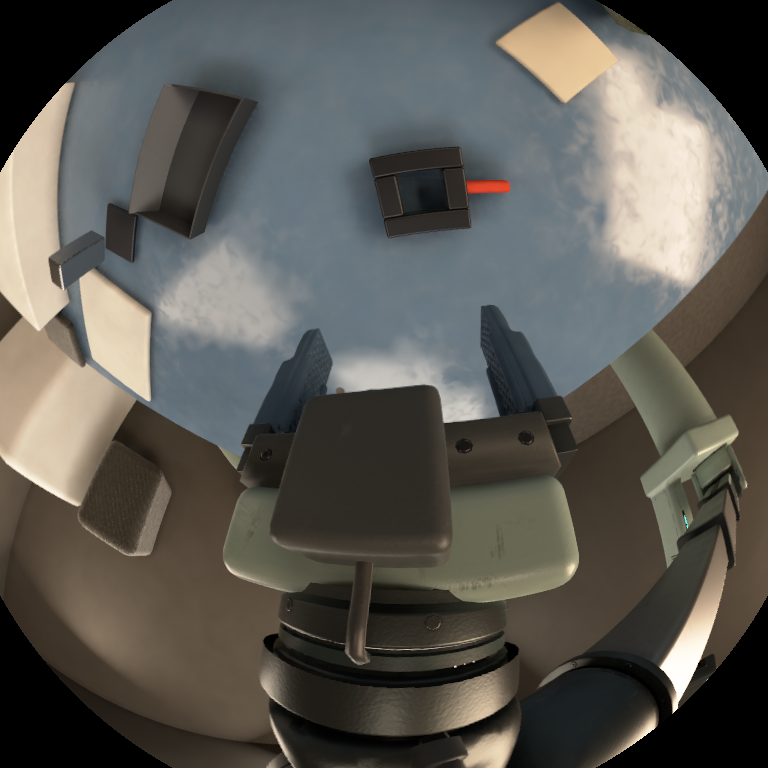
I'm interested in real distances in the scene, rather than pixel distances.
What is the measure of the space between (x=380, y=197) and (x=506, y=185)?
0.426 feet

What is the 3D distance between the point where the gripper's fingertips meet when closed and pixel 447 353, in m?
0.248

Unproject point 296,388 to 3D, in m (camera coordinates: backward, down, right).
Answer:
(-0.117, 0.002, -0.040)

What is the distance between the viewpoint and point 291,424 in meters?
0.111

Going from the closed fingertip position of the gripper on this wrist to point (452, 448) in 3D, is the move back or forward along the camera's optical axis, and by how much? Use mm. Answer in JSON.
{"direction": "back", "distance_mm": 88}

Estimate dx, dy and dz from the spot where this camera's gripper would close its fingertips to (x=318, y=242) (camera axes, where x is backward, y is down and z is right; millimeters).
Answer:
(-124, -140, -89)

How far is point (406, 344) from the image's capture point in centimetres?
38.1

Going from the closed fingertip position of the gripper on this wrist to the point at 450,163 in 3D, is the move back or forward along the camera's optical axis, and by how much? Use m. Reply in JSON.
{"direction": "forward", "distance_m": 0.029}

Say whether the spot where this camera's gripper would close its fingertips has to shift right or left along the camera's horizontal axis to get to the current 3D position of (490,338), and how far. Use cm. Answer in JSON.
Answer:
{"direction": "right", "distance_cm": 4.0}

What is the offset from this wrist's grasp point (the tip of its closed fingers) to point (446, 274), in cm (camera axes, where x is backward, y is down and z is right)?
(-14.4, -10.5, 6.6)

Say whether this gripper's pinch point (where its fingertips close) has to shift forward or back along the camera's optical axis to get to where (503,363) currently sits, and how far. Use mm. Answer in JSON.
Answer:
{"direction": "back", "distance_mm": 53}

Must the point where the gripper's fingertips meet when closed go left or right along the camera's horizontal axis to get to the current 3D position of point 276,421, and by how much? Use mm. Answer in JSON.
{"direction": "left", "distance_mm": 55}

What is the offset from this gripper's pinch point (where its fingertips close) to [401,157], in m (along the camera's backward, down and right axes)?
(-0.029, -0.184, 0.006)

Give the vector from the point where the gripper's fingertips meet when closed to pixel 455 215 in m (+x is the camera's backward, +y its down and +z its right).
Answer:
(-0.068, -0.141, 0.062)

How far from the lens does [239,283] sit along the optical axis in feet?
1.045

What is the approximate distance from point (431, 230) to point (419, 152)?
8.4 cm

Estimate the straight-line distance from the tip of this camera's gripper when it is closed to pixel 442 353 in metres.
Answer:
0.246

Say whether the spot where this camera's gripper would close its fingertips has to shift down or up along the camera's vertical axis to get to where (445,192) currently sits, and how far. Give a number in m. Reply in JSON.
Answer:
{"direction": "up", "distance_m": 0.160}

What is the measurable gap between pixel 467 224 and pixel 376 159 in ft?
0.370

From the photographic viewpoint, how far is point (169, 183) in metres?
0.187
